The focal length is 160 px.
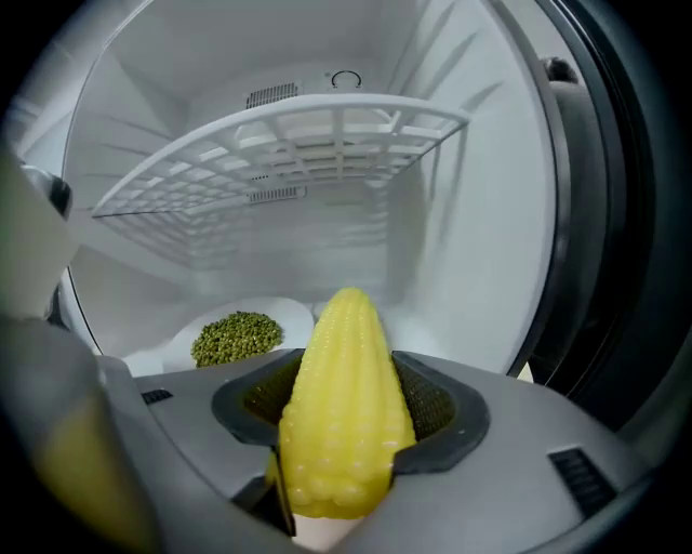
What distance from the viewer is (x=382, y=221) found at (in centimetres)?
23.0

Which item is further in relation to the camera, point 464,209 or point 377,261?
point 377,261

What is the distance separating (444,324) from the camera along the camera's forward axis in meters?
0.10

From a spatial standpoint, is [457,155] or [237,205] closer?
[457,155]

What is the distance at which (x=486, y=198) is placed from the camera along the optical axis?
0.203 feet

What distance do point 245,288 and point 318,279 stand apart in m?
0.13

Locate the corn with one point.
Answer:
[344, 347]

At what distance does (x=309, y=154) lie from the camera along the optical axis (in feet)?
0.35

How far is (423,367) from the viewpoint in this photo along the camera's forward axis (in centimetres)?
7.1

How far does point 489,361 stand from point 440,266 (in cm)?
6.8

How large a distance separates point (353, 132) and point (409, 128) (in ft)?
0.12

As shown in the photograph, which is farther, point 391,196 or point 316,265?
point 316,265

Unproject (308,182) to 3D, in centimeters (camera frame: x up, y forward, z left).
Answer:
(12.3, 19.8, 5.2)

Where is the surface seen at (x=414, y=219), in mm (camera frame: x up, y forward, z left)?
(51, 141, -62)

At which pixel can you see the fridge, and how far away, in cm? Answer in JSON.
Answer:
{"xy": [464, 250], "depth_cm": 8.3}

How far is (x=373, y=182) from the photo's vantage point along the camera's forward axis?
0.715 feet

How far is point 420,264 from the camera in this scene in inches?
5.44

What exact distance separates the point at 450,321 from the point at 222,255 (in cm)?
32.4

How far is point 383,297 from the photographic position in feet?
0.75
